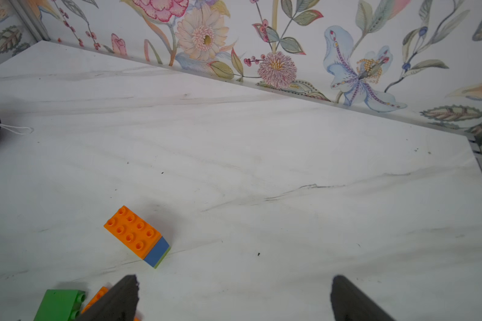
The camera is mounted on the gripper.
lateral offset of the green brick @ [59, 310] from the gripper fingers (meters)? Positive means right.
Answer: -0.202
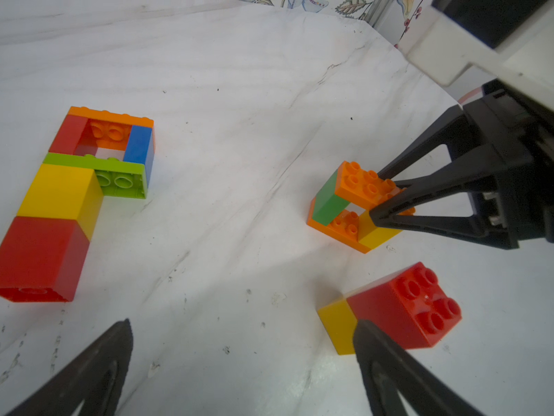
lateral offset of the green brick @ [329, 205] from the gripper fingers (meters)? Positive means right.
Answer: +0.070
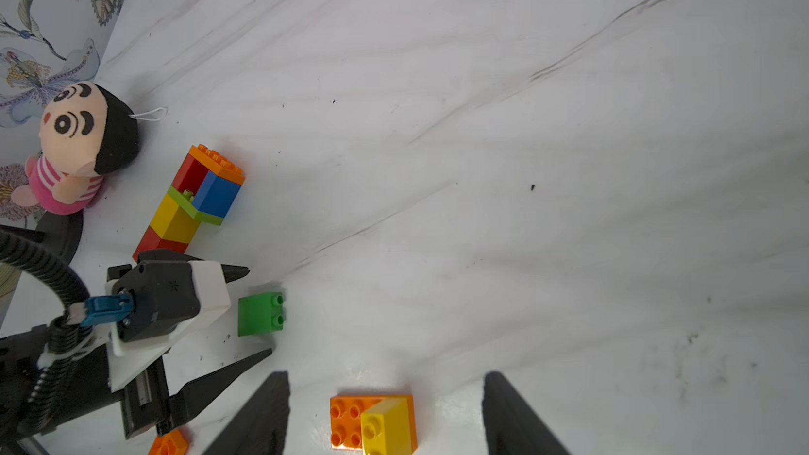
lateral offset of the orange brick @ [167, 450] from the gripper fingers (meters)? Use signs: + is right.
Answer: -0.202
